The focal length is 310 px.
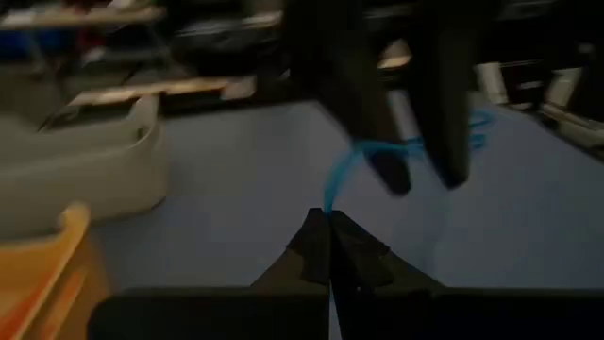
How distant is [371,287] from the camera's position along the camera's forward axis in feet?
0.199

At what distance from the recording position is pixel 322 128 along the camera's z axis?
0.461m

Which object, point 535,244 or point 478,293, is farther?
point 535,244

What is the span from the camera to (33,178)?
270mm

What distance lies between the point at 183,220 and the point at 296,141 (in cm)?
19.0

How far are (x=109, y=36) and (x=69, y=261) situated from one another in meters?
3.115

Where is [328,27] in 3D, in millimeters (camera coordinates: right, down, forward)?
(9, -53, 111)

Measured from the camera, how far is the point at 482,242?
0.904ft

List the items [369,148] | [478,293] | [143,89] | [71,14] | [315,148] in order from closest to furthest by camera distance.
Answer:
[478,293] → [369,148] → [315,148] → [143,89] → [71,14]

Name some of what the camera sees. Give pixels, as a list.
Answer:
- blue rubber band (357,150)

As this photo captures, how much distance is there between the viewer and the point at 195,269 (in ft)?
0.877

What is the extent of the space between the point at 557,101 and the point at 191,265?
2.813m

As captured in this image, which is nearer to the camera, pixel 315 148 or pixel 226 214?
pixel 226 214

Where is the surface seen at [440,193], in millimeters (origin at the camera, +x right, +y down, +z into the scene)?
(148, 22, 332)

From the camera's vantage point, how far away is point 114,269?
0.272 m

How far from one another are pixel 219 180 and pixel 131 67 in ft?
11.613

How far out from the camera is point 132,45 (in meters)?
2.609

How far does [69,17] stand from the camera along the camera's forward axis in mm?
2187
